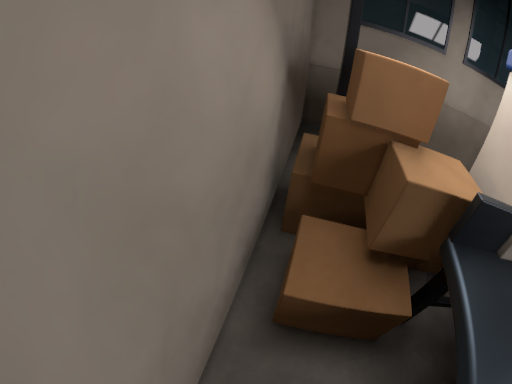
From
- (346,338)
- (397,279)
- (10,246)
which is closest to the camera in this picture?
(10,246)

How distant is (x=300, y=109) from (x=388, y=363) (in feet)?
10.049

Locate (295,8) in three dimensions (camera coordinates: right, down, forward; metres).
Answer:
(0.254, -1.179, 1.108)

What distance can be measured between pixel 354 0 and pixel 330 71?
4.899 feet

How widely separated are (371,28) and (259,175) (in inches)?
119.36

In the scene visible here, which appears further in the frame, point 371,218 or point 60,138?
point 371,218

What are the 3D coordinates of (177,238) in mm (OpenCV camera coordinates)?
(-178, 106, 487)

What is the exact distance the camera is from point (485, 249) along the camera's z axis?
0.674m

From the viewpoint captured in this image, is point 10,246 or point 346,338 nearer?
point 10,246

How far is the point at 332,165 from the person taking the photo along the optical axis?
1.240m

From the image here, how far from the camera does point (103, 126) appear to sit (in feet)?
0.737

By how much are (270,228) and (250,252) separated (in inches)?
13.10

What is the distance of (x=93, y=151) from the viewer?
219mm

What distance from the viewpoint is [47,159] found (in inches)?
6.22

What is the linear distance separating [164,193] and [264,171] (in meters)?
1.003

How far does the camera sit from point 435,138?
297.1 cm

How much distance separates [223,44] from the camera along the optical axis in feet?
1.481

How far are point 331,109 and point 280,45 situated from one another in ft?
1.440

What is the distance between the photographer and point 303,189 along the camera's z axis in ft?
4.919

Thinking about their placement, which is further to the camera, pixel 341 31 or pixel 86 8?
pixel 341 31

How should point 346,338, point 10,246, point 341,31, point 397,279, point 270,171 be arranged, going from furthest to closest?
1. point 341,31
2. point 270,171
3. point 346,338
4. point 397,279
5. point 10,246

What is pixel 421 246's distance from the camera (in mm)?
924

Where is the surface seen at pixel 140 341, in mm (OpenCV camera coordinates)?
(-253, 328, 377)
